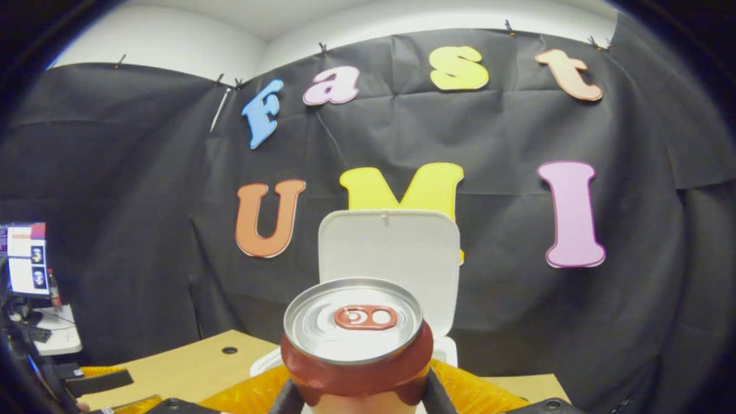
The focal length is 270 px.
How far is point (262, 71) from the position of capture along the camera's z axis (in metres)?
1.183

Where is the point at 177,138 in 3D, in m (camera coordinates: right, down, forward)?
(-0.883, -0.418, 0.932)

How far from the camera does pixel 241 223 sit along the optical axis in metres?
0.920

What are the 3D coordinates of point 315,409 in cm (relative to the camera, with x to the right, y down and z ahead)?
(-2.7, 11.1, 8.6)

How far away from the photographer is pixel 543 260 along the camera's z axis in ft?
1.684

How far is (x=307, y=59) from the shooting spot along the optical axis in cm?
102.2

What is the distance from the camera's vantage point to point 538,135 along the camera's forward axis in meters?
0.585

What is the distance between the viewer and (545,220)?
0.530 metres

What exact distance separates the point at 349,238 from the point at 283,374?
0.258 meters

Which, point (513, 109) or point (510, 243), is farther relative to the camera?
point (513, 109)

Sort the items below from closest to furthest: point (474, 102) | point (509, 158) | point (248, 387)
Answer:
1. point (248, 387)
2. point (509, 158)
3. point (474, 102)

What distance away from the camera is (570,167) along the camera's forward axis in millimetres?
514

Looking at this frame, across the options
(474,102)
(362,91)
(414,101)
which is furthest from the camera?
(362,91)

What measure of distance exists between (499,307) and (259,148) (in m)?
1.057

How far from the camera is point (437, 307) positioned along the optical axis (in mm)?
305

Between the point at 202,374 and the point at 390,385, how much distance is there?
2.532 feet

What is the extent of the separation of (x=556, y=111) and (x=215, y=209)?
4.329ft

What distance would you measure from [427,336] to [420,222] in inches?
9.35

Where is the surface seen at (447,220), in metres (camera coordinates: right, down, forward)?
(0.101, 0.018, 0.315)

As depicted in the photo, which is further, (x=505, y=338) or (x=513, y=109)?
(x=513, y=109)

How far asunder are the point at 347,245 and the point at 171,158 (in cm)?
108.4

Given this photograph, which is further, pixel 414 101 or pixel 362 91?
pixel 362 91

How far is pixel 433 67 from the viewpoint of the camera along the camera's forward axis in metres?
0.758
